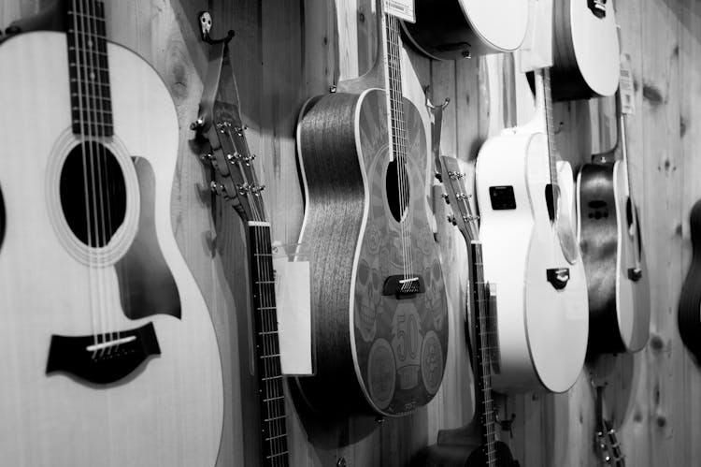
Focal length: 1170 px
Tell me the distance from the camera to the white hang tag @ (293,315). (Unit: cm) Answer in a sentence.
The distance between the camera and the white hang tag @ (293,315) comes out to 177 cm.

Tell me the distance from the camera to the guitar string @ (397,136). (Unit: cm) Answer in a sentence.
The distance between the camera and the guitar string @ (397,136) comes out to 195 cm.

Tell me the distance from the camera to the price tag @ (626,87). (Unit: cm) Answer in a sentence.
The distance between the camera and the price tag @ (626,87) comes out to 286 cm.

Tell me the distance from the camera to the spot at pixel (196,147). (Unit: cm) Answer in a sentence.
The distance between the camera and the spot at pixel (196,147) comes out to 176 cm.

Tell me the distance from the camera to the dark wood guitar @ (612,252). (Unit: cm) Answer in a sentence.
The distance between the camera and the dark wood guitar @ (612,252) comes out to 260 cm.

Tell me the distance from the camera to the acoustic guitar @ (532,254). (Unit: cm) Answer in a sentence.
The distance between the camera and the acoustic guitar @ (532,254) comes out to 224 cm.

